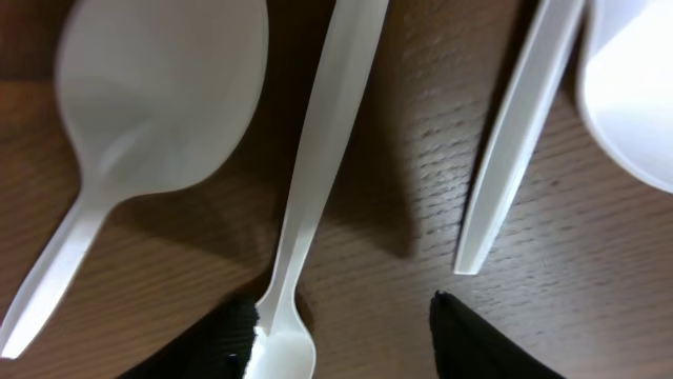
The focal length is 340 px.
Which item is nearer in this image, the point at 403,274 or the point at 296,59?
the point at 296,59

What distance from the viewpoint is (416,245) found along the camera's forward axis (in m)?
0.104

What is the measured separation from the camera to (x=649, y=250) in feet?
0.347

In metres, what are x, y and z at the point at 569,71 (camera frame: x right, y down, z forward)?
(0.054, -0.028, 0.079)

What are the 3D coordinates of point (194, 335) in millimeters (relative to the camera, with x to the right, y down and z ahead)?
(-28, 29, 67)

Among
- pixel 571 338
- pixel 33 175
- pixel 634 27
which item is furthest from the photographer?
pixel 571 338

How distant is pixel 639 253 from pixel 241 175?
0.124 m

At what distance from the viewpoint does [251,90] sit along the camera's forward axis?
0.081m

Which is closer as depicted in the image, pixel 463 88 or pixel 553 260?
pixel 463 88

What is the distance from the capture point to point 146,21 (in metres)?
0.073

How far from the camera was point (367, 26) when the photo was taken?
7.4 cm

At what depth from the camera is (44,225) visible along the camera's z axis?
0.100m

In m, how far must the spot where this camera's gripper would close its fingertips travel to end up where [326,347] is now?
0.042

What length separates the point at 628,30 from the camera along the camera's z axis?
0.070 metres

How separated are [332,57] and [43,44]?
0.065 m

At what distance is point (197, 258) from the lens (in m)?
0.106

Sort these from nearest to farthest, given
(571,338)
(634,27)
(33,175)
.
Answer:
(634,27)
(33,175)
(571,338)

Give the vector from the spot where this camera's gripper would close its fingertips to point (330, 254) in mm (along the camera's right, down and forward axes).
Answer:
(-1, -14, 10)

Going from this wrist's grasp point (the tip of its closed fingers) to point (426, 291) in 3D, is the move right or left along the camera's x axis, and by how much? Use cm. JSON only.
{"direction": "right", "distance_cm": 3.0}

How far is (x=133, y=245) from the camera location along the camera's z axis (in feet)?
0.340

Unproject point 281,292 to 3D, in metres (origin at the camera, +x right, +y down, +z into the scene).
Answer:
(-0.018, 0.032, 0.106)

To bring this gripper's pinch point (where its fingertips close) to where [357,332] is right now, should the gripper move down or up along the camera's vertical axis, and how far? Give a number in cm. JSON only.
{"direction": "down", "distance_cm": 1.8}

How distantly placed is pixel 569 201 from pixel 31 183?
0.494 ft

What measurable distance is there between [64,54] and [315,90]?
0.057 m

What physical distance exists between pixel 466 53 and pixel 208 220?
81mm

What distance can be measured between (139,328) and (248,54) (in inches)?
4.20
